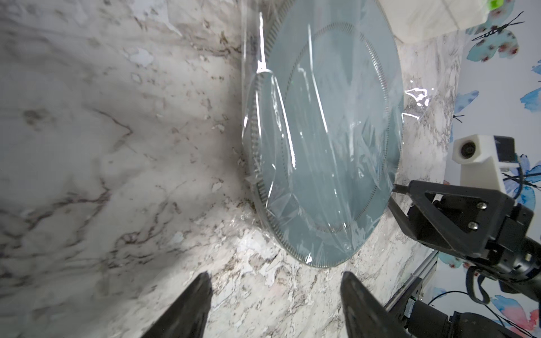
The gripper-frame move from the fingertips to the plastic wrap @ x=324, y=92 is 38 mm right, 74 mm up and 89 mm forward.
